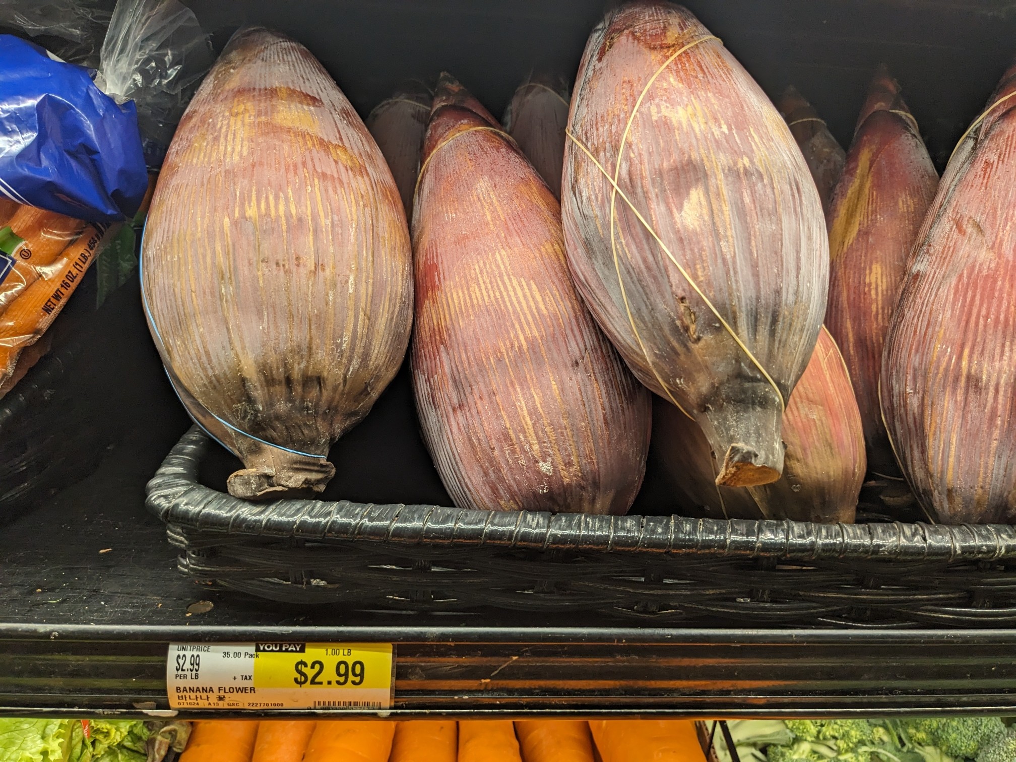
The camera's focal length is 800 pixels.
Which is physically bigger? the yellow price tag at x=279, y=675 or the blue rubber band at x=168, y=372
blue rubber band
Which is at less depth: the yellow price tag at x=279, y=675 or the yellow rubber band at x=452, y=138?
yellow price tag
